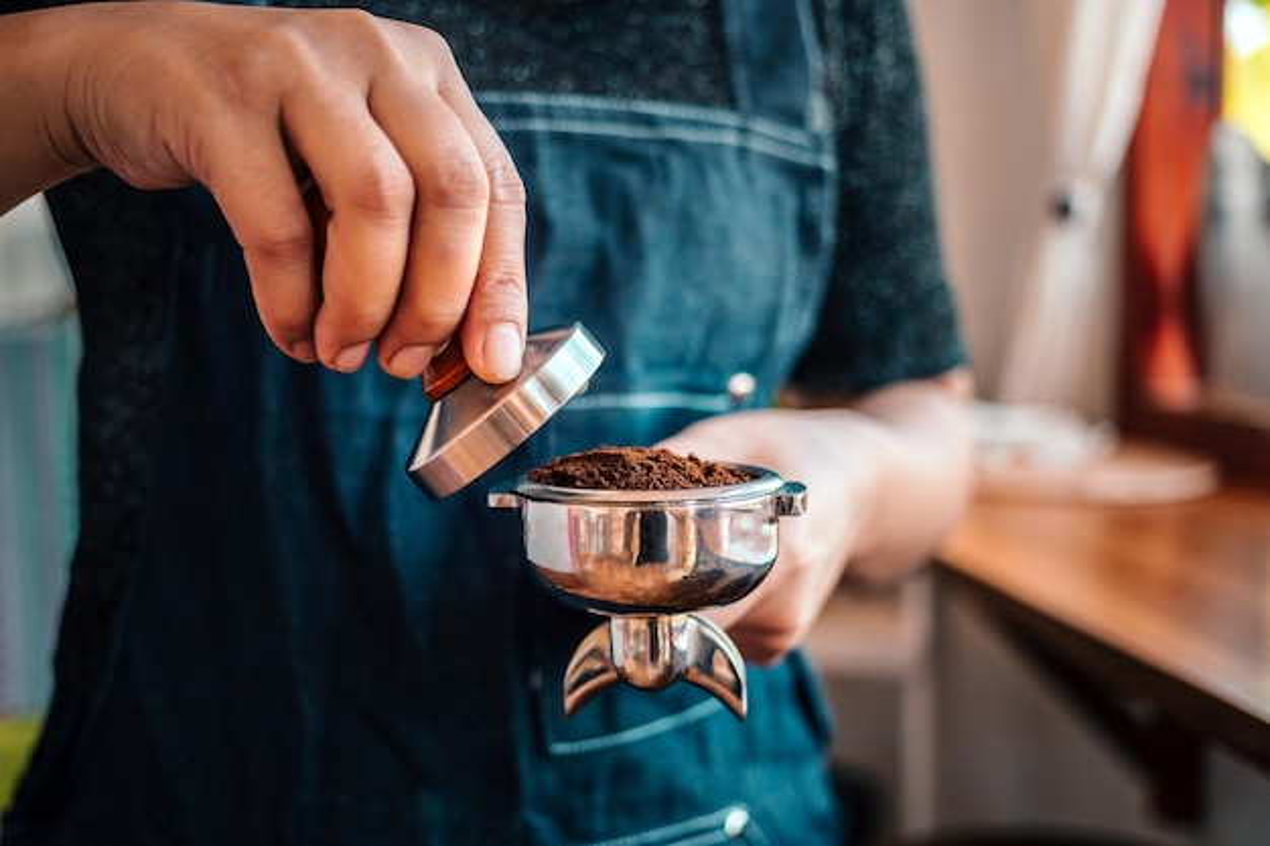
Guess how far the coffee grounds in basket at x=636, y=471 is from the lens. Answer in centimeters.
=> 54.1
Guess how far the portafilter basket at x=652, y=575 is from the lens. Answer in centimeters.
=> 51.9
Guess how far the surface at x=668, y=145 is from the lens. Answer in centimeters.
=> 72.0
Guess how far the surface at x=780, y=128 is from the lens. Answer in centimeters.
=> 75.6
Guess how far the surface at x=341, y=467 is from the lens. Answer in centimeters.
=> 66.7
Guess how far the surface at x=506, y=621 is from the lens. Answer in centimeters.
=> 69.0
